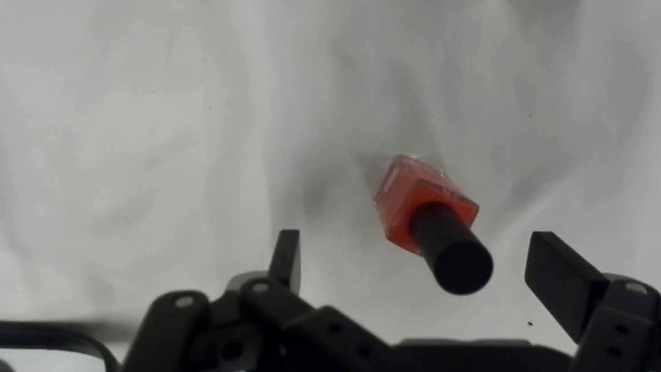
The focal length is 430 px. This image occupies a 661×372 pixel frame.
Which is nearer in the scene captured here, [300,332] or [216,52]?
[300,332]

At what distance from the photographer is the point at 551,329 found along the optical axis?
0.221 metres

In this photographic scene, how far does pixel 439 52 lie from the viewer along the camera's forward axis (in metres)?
0.182

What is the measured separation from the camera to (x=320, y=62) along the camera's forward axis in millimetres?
183

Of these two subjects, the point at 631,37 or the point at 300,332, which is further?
the point at 631,37

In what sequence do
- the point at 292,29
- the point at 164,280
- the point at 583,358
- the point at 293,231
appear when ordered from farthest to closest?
the point at 164,280, the point at 292,29, the point at 293,231, the point at 583,358

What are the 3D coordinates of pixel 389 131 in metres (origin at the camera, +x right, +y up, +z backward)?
(0.027, 0.024, -0.192)

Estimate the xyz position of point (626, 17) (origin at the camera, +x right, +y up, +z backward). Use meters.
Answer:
(0.125, 0.071, -0.179)

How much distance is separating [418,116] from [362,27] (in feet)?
0.148

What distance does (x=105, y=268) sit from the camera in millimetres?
210

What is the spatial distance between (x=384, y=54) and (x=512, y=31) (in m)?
0.055

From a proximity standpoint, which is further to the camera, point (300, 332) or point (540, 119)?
point (540, 119)

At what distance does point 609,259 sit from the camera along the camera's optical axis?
0.690ft

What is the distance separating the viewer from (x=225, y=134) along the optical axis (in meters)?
0.192

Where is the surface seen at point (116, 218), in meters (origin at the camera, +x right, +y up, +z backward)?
(-0.101, -0.015, -0.203)

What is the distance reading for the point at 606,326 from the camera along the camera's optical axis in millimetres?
92

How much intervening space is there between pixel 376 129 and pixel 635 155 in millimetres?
121

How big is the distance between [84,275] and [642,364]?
223 mm

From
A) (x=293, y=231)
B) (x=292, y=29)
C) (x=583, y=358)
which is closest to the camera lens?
(x=583, y=358)

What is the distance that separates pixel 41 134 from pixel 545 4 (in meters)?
0.225

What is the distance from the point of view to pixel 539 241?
15.1 cm

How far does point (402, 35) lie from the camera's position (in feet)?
0.591

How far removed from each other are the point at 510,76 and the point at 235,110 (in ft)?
0.398
